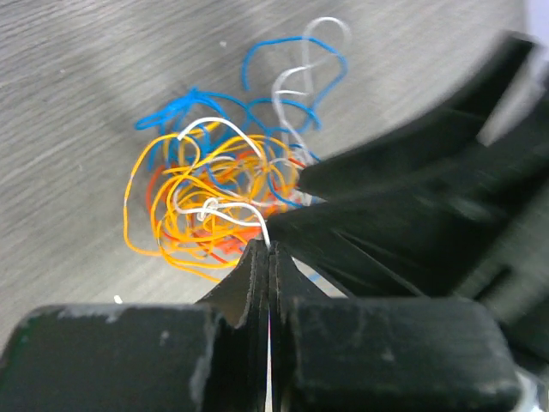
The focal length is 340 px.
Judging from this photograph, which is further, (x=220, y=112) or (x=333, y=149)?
(x=333, y=149)

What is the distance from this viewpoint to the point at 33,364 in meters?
0.030

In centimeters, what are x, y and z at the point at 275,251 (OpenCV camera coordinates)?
(0.0, 1.6, 12.4)

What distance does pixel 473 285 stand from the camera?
0.107 m

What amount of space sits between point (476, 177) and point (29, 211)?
7.97 inches

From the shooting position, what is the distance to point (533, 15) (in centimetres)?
39.2

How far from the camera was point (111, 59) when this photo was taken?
0.593 feet

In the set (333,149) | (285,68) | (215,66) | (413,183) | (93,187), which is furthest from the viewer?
(333,149)

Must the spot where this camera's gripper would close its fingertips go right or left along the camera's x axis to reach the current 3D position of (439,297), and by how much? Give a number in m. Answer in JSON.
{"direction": "right", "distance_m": 0.062}

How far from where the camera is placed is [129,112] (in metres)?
0.190

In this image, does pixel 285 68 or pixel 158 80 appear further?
pixel 285 68

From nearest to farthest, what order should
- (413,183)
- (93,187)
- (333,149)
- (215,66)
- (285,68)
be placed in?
1. (413,183)
2. (93,187)
3. (215,66)
4. (285,68)
5. (333,149)

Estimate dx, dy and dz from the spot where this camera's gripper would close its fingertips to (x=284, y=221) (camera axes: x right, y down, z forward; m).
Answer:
(0.007, -0.012, -0.004)

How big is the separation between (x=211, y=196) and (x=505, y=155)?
0.155 m

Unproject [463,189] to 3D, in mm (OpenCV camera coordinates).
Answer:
(56, -5, 99)

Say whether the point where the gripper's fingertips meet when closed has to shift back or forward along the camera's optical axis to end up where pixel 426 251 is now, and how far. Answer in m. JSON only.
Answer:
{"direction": "back", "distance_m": 0.026}

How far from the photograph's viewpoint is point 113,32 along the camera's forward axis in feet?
0.588

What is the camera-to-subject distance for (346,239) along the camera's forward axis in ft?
0.443

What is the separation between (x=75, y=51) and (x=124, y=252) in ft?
0.371

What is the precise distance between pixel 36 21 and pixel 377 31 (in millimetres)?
236

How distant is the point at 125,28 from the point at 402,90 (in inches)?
9.05

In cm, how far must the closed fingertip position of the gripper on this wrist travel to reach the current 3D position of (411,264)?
5.9

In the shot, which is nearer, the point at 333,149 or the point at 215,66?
the point at 215,66

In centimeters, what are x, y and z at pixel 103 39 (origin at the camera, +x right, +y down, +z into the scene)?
(-9.2, -8.9, 17.7)

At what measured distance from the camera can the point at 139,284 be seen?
21.1 centimetres

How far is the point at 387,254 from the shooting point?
0.428ft

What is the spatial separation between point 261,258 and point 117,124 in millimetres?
128
